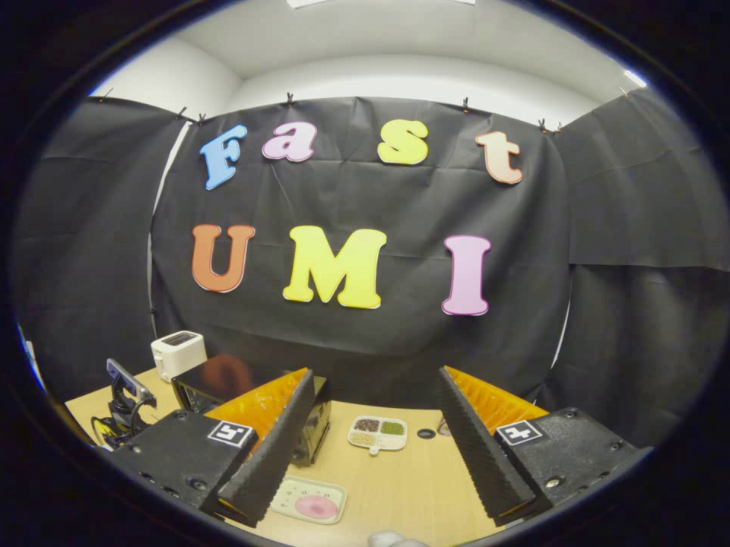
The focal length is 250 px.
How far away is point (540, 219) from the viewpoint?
2.294 ft

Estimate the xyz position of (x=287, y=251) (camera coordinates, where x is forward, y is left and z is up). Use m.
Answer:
(0.804, 0.268, 0.088)

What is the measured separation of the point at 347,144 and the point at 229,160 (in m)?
0.530

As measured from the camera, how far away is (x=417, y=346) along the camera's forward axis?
0.741 m

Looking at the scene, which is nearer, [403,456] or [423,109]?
[403,456]

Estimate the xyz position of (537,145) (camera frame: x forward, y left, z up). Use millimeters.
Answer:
(695, -736, 635)

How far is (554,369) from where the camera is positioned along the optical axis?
631mm

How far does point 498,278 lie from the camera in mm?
720

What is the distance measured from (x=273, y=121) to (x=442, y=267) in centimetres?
100.1

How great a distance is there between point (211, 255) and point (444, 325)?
0.910 metres

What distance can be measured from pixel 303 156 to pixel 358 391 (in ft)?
3.268

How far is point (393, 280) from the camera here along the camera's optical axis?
29.96 inches

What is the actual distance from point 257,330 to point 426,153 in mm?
960

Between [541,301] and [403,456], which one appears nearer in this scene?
[403,456]

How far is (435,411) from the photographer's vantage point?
63.4 cm

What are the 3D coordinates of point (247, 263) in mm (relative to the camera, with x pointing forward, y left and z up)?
(802, 422, 44)

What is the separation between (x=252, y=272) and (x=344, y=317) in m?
0.374

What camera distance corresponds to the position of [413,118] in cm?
79.1

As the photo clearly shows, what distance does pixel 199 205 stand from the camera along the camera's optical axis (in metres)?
0.834

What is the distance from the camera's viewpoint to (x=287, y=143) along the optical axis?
2.669 ft
